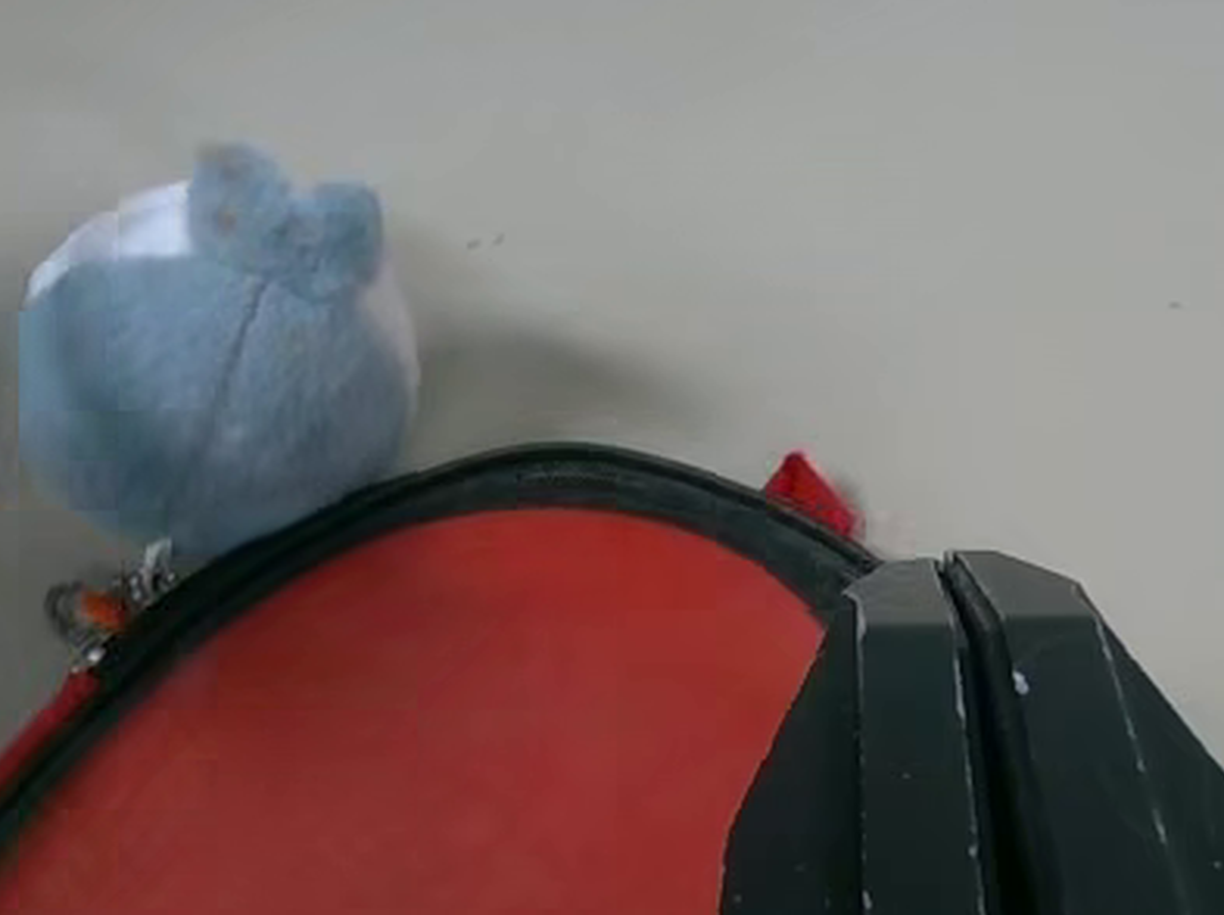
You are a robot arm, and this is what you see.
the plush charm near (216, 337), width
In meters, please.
Roughly 0.077 m
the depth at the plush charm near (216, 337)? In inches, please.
Roughly 8.8 in
